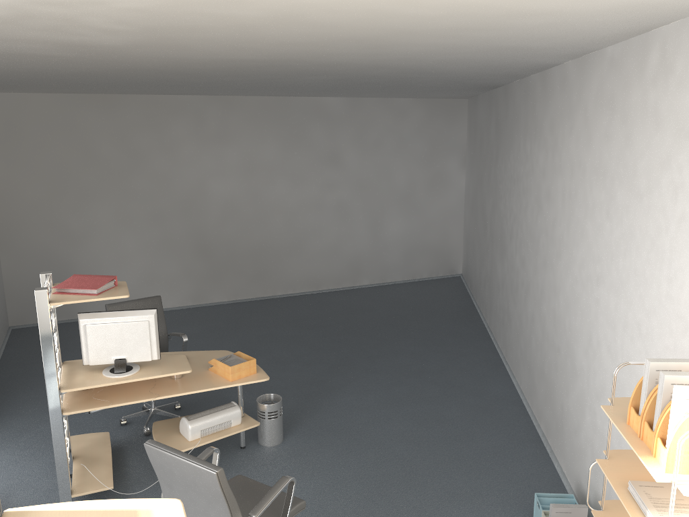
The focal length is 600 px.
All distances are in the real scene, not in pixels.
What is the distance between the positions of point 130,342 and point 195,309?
14.9ft

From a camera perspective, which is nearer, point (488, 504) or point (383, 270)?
point (488, 504)

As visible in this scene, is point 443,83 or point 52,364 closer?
point 52,364

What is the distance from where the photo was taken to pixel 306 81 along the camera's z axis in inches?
234

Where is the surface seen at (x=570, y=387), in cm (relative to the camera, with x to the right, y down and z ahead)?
(162, 92, 426)

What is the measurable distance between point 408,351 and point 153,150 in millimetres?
4351

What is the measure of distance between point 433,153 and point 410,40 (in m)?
6.63

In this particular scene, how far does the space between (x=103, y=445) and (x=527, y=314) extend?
12.5 ft

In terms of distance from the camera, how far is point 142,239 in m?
8.26

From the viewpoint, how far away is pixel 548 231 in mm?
4894

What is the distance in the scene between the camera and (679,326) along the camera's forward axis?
2686mm

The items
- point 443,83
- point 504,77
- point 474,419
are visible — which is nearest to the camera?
point 474,419

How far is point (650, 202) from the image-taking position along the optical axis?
3.00m

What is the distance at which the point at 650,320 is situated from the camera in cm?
298

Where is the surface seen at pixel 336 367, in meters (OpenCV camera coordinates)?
(-0.09, 1.18, 6.45)

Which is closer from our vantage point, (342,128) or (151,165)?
(151,165)

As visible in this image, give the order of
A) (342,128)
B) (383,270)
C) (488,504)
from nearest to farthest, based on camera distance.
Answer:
(488,504) → (342,128) → (383,270)

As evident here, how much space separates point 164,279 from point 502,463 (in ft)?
18.3

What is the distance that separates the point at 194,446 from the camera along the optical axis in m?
4.33

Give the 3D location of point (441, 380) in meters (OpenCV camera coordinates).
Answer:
(0.99, 1.24, 6.12)

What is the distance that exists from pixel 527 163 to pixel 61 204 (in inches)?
230

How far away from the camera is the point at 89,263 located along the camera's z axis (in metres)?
8.05

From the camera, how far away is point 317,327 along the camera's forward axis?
7772 millimetres
